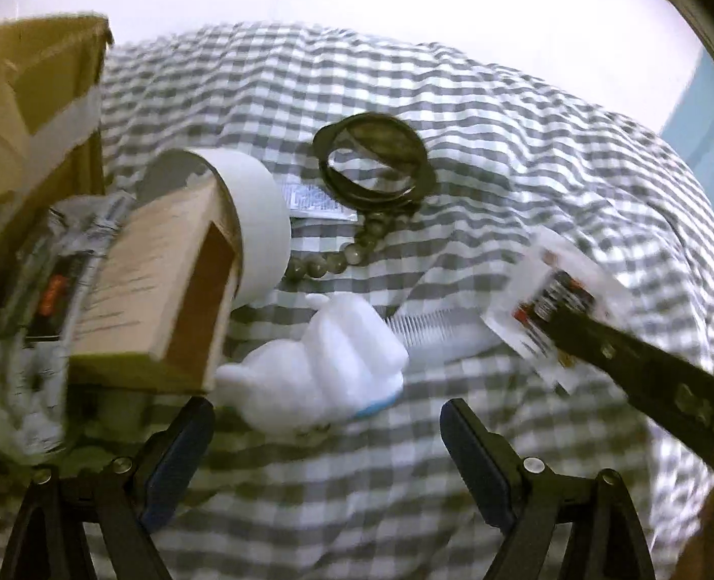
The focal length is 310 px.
### Now find how far the small brown carton at (156, 293) is from pixel (406, 212). If it isn't there, say 'missing'.
16 cm

### Distance of pixel (483, 486) from the lens?
Looks like 7 cm.

### need distance pixel (124, 109) to the sachet at (313, 200)
If it isn't there, say 'missing'.
Close to 20 cm.

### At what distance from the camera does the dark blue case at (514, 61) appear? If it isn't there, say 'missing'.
missing

### Please report the distance between the lens and pixel (173, 439).
Estimated at 7 cm.

### Pixel (483, 302) vs the tape roll at (257, 212), which is nearer the lens? If it isn't there, say 'missing'.
The closer one is the tape roll at (257, 212).

